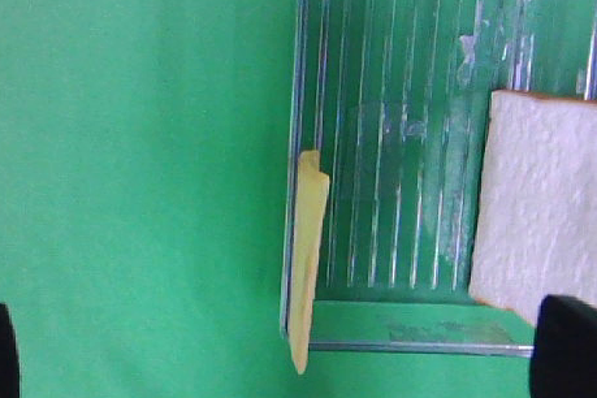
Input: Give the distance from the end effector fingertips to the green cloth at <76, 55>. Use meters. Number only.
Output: 0.23
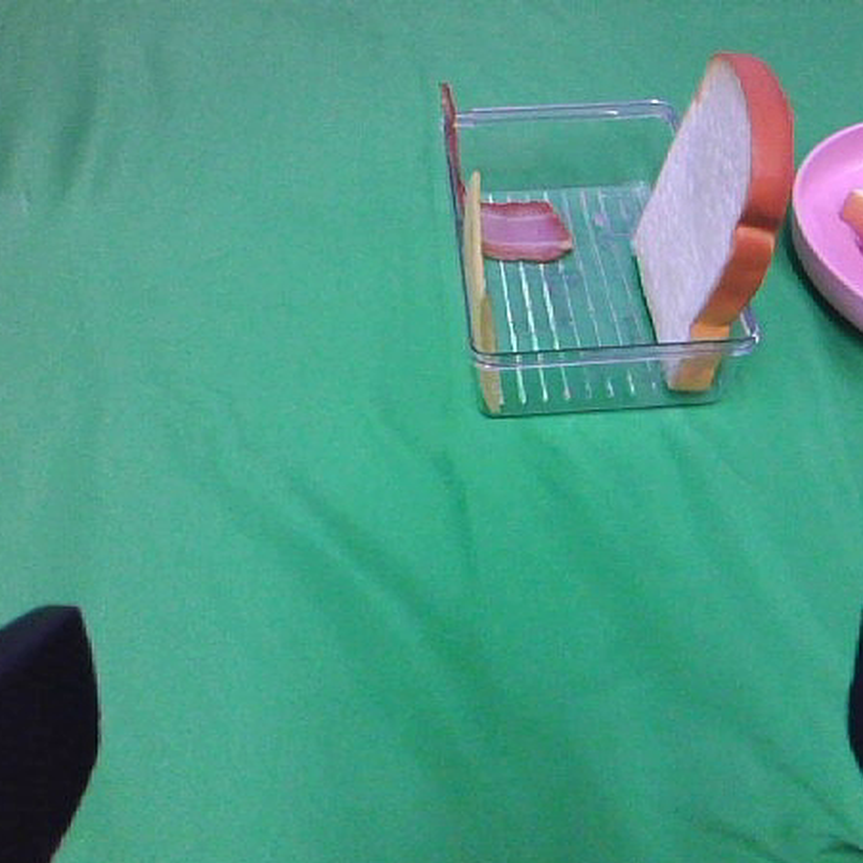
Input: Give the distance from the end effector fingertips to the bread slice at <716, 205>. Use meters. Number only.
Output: 0.34
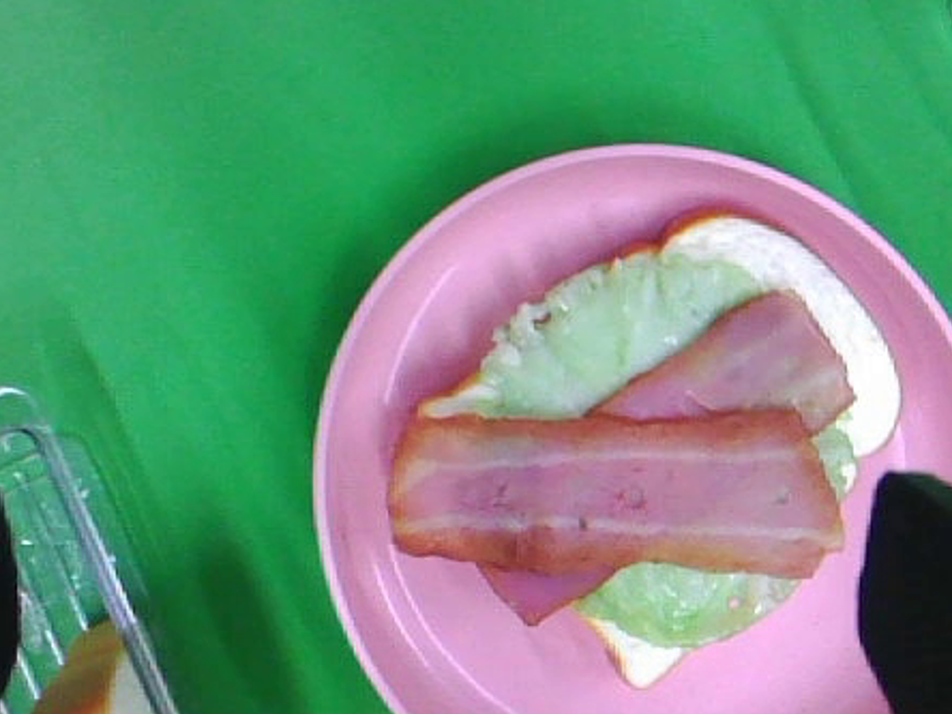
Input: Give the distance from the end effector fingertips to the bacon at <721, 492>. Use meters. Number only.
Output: 0.22
